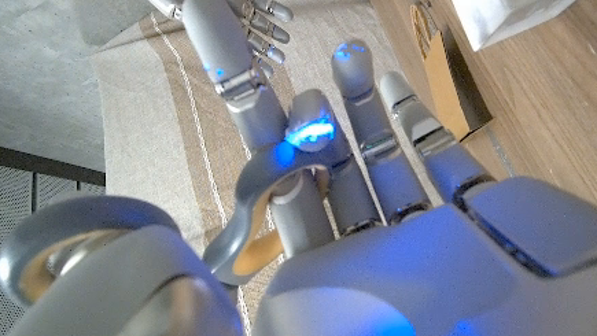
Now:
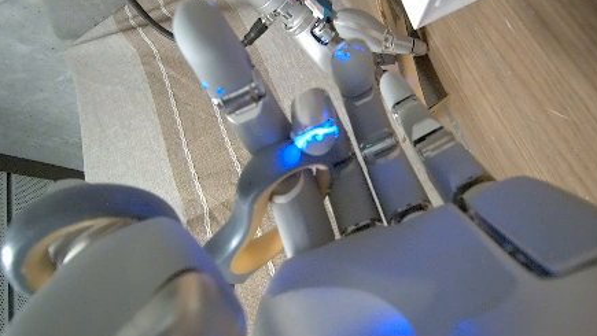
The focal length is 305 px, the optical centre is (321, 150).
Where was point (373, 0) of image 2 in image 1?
[407, 12]
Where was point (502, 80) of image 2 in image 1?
[574, 110]
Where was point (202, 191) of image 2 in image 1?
[220, 202]
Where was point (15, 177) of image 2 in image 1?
[41, 177]
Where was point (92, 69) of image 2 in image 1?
[117, 75]
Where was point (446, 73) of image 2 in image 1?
[493, 94]
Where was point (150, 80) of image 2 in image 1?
[172, 87]
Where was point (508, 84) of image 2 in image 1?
[582, 115]
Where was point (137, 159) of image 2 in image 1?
[158, 167]
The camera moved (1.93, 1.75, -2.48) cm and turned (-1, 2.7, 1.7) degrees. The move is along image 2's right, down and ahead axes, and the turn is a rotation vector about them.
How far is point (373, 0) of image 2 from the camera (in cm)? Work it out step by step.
Same point in image 1: (407, 12)
Lens distortion: small, but non-square pixels can throw off triangulation
Depth ≈ 52.6 cm
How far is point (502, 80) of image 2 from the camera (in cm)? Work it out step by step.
Same point in image 1: (574, 110)
Lens distortion: small
Without the rotation = (574, 110) rotated by (1, -2.7, -1.7) degrees = (550, 99)
Disparity in x = 550 - 502 = 48 px
Pixels from centre = 550 - 321 = 229 px
Depth = (focal length * move right - pixels from centre * move ahead) / disparity = (305 * 1.93 - 229 * (-2.48)) / 48 = (588.65 - (-567.92)) / 48 = 1156.57 / 48 = 24.1 cm
